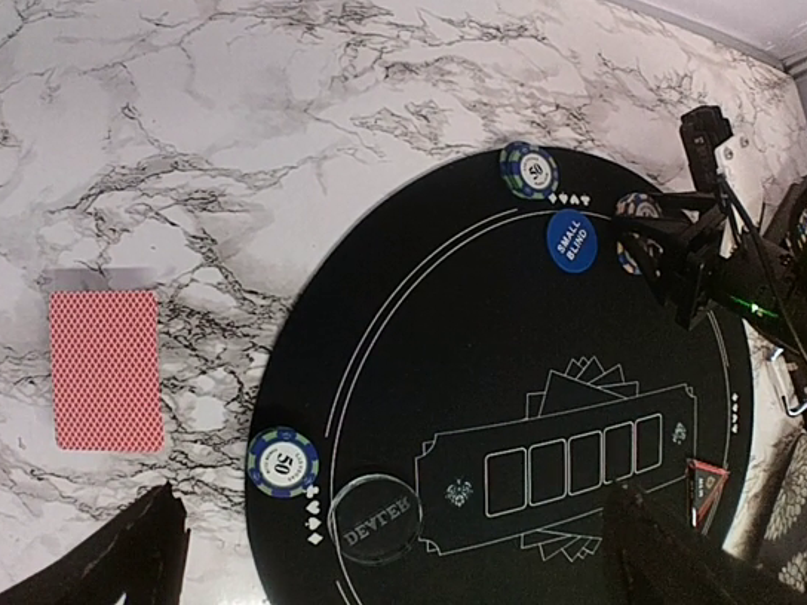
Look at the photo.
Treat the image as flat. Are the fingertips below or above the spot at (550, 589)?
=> above
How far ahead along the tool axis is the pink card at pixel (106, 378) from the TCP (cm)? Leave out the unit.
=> 12.8
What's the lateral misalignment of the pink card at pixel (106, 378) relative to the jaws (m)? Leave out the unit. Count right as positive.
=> -0.156
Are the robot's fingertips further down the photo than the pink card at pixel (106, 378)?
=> yes
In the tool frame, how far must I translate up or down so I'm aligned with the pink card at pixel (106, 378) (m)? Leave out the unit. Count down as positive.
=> 0.072
